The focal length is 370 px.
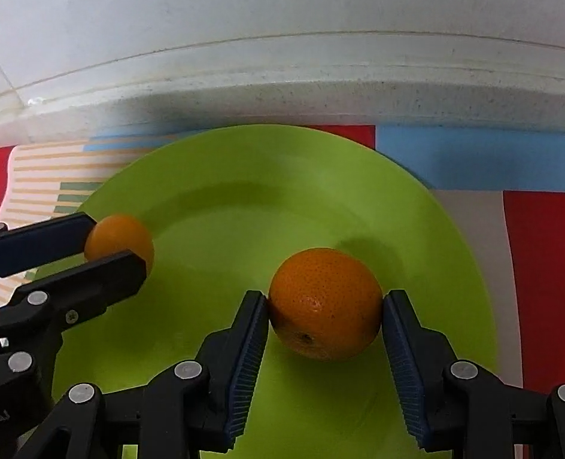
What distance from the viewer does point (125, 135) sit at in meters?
0.219

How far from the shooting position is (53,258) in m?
0.141

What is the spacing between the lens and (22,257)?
0.128 m

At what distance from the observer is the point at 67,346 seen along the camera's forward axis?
15.3 centimetres

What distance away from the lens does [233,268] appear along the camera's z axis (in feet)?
0.541

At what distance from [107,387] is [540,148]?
0.245 m

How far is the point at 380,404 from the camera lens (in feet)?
0.390

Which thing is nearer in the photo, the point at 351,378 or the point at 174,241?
the point at 351,378

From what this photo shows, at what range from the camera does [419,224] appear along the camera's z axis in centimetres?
14.2

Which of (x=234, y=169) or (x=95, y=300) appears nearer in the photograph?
(x=95, y=300)

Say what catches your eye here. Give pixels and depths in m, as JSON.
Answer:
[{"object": "plate", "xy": [212, 209], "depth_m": 0.181}, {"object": "small fruit", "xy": [118, 239], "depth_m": 0.149}]

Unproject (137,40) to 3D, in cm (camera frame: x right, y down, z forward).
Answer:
(-8.5, -10.4, 17.8)

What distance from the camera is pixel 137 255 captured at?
141mm

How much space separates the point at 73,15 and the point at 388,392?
24.7 cm

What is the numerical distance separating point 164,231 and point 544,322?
0.183 m

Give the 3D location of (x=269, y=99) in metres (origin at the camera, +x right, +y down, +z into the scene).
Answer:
(-0.008, -0.067, 0.183)

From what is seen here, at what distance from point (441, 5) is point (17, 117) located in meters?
0.304

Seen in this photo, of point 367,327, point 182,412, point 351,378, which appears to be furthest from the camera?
point 351,378
